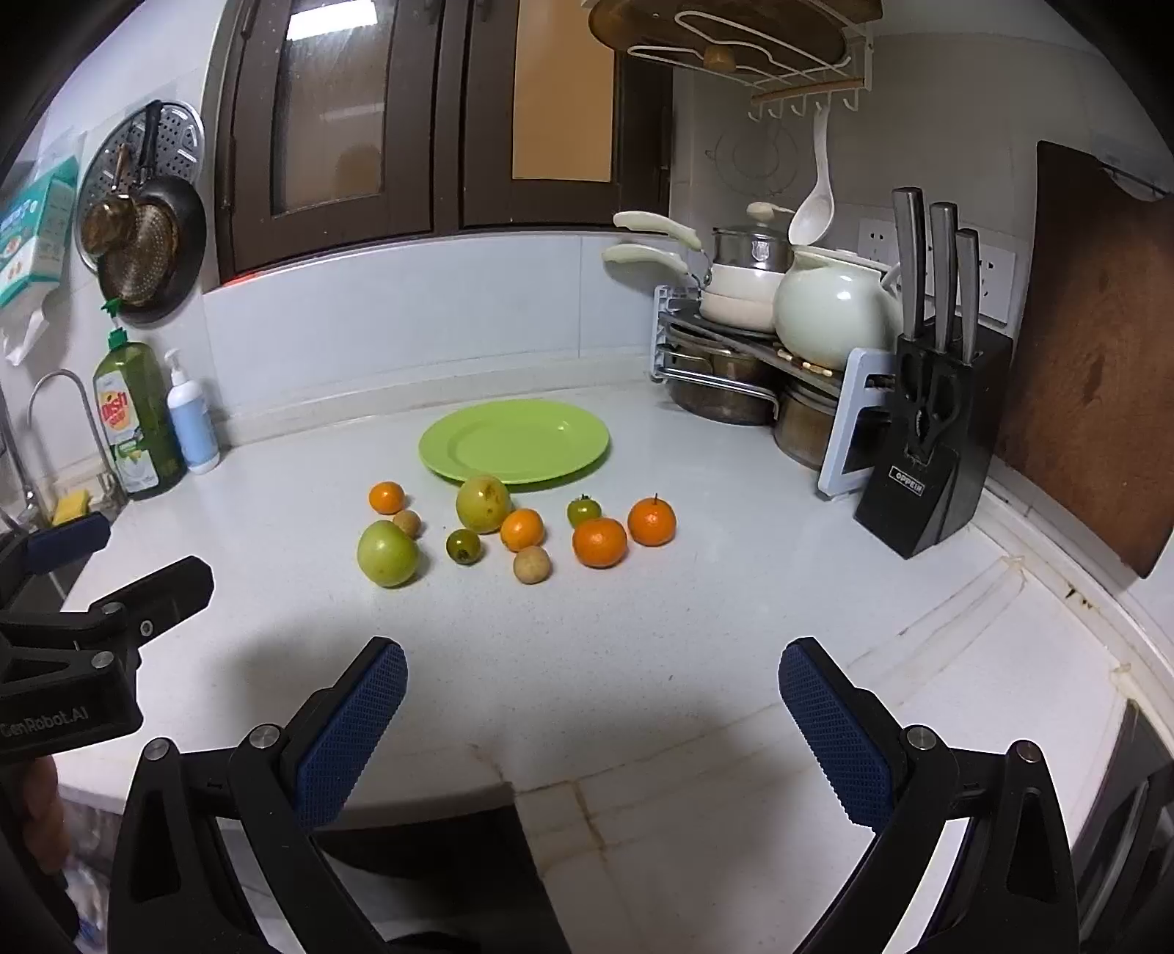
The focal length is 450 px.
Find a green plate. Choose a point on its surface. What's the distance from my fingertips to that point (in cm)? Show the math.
Where the fingertips would meet: pixel (598, 628), depth ≈ 12.9 cm
Green plate: pixel (532, 439), depth ≈ 53.8 cm
Ahead = object depth - fingertip depth = 53.8 - 12.9 = 40.9 cm
Right of the fingertips ≈ -7.6 cm
Down from the fingertips ≈ -11.5 cm
Total distance = √(ahead² + right² + down²) = √(40.9² + (-7.6)² + (-11.5)²) = 43.2 cm
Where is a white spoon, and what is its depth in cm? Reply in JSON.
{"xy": [813, 220], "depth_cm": 44.7}
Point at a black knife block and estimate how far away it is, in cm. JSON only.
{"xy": [923, 492], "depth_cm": 33.9}
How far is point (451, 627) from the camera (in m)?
0.297
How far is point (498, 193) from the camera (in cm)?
56.8
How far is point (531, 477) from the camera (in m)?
0.441
